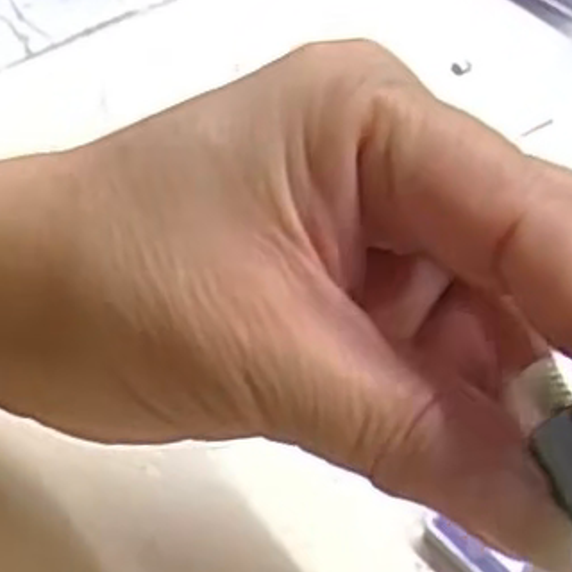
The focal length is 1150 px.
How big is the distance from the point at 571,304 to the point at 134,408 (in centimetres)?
6.7

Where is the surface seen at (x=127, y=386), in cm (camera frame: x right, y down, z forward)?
(-2.4, 1.5, 17.2)

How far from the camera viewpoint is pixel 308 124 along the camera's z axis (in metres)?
0.172

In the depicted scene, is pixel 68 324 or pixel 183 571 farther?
pixel 183 571

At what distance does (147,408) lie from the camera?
0.571 feet

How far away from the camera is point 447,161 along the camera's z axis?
0.537ft

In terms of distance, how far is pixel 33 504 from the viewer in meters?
0.241

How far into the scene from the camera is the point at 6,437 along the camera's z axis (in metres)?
0.247

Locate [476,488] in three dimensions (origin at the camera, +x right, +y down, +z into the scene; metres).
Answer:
(0.027, 0.029, 0.164)

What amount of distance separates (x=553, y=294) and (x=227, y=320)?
0.149ft

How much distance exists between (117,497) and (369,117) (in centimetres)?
11.1

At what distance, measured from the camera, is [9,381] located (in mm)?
186

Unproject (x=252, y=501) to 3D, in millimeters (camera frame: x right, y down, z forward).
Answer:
(-7, 46, 243)

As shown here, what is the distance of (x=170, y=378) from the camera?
16.9 cm

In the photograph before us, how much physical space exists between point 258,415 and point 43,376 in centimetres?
3.5

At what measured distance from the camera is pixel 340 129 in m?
0.171

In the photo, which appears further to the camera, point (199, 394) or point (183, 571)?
point (183, 571)

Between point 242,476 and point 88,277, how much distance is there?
0.299ft

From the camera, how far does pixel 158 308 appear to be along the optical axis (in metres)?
0.165

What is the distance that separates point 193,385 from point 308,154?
3.8cm
